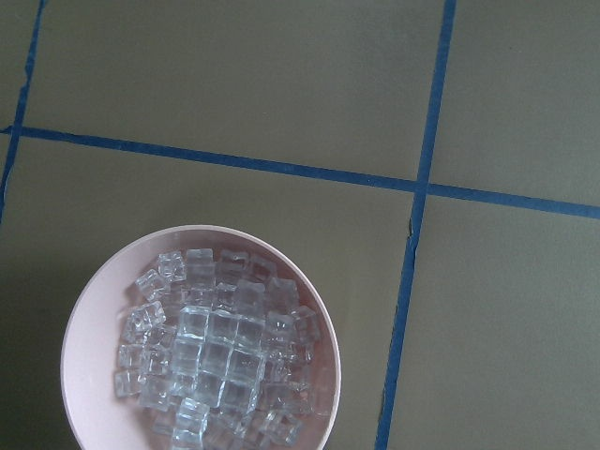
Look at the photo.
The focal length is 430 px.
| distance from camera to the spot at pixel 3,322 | 429 millimetres |
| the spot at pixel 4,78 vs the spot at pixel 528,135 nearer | the spot at pixel 528,135 |
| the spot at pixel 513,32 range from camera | 387 millimetres |
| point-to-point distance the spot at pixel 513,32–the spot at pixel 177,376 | 414 millimetres |
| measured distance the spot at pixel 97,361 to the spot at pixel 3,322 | 158 millimetres |
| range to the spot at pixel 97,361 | 346 millimetres |
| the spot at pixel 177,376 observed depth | 347 millimetres |
